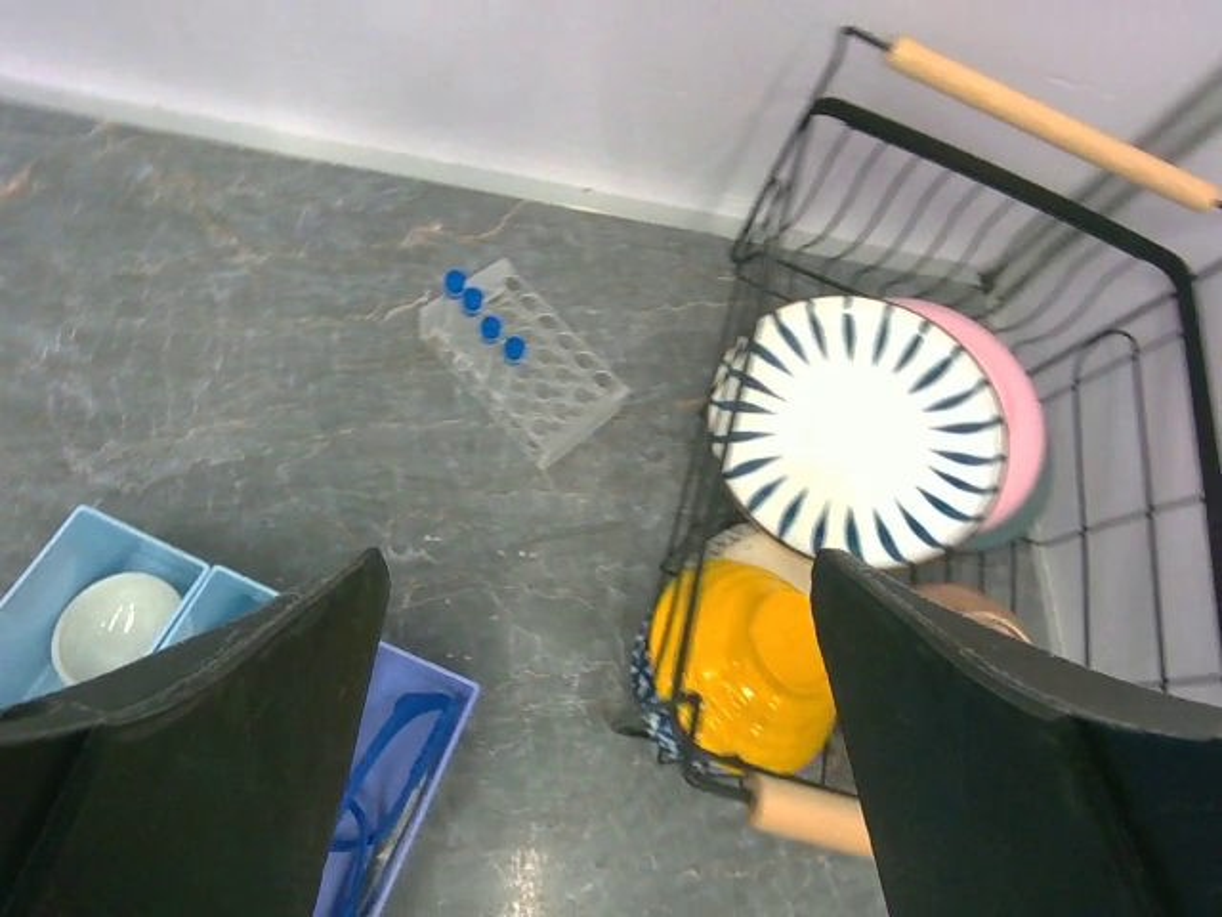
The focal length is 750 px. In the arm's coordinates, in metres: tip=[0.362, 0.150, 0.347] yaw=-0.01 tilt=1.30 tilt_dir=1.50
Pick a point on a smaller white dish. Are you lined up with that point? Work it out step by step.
Smaller white dish: at (111, 621)
Where the gripper would land, going straight down: (493, 725)
Error right in the image ≈ -0.207 m
Error up in the image ≈ 0.047 m
Image right, in the arm's axes = (cos(yaw), sin(yaw)) = (cos(-0.01), sin(-0.01)) = (1.000, -0.010)
Image up, in the arm's axes = (-sin(yaw), cos(yaw)) = (0.010, 1.000)
Move = error right · image right + error up · image up = -0.207 · (1.000, -0.010) + 0.047 · (0.010, 1.000) = (-0.207, 0.049) m
Target = tip + move = (0.362, 0.150) + (-0.207, 0.049) = (0.155, 0.199) m
Length of the move = √((-0.207)² + 0.049²) = 0.213 m
Lined up (within 0.02 m)? 0.213 ≥ 0.02, so no
